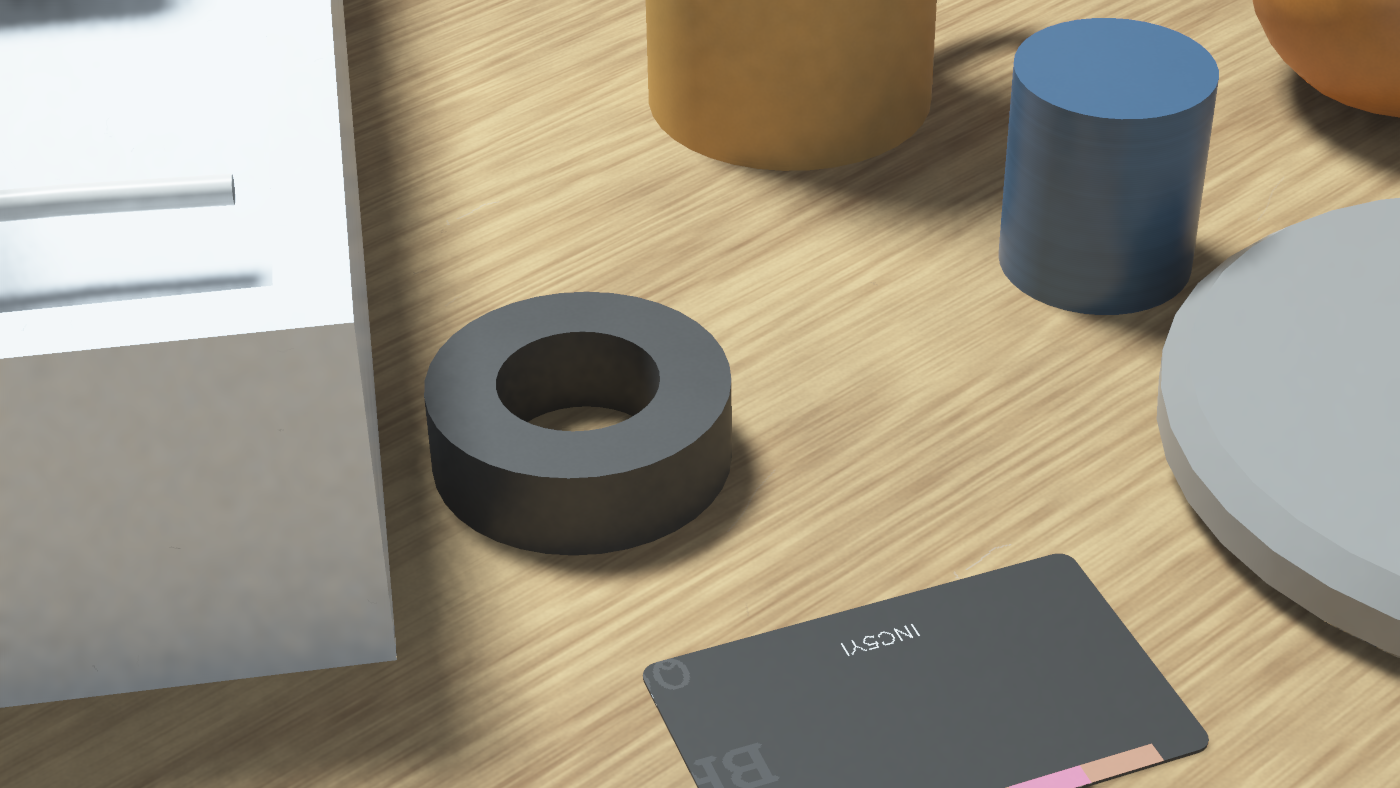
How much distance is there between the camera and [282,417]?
1.250ft

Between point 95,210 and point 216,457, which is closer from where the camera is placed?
point 216,457

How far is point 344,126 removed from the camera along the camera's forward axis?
0.463 m

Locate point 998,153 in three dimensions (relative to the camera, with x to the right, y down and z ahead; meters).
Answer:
(0.071, -0.057, 0.551)

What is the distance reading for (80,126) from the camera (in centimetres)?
56.1

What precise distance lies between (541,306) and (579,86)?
12.3cm

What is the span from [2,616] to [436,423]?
0.290 ft

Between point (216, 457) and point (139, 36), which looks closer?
point (216, 457)

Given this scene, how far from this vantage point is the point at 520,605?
0.429m

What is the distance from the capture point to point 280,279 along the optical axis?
382 millimetres

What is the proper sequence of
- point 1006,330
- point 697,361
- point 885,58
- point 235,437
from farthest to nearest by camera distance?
point 885,58 > point 1006,330 > point 697,361 > point 235,437

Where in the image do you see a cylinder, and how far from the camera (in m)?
[1105,164], 0.476 m

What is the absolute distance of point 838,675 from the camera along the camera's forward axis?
41.2 cm

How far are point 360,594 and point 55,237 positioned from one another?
0.160 metres

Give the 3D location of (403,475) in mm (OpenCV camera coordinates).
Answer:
(-59, 16, 459)

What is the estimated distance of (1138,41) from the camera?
0.494m

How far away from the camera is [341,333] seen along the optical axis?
14.68 inches

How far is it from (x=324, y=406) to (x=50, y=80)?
235 mm
